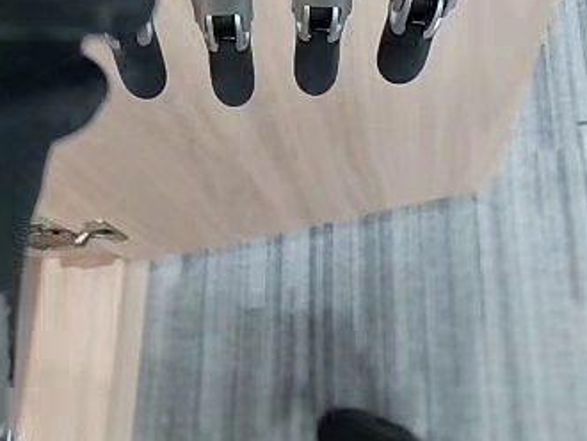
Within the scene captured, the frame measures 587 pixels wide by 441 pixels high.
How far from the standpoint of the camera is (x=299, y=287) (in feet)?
2.239

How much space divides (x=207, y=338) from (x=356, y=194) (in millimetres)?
250

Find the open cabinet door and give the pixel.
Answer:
(385, 144)

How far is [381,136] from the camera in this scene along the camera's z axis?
0.490 meters

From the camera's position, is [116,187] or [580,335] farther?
[580,335]

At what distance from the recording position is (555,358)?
2.072ft

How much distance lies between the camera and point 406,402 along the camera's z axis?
0.635 m

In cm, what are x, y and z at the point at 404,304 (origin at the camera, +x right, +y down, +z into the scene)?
(12.2, 9.5, 66.3)

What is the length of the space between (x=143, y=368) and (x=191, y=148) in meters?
0.351

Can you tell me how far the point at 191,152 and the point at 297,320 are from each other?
294 mm

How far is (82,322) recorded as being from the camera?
0.630m

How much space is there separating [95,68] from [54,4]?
0.033 feet

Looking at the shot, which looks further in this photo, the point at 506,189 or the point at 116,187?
the point at 506,189

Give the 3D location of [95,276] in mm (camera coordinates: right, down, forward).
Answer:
(-235, 66, 643)

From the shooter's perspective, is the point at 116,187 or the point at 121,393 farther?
the point at 121,393

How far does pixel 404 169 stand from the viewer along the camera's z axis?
579 mm

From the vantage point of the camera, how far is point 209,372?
0.668 metres

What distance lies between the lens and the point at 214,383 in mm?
664
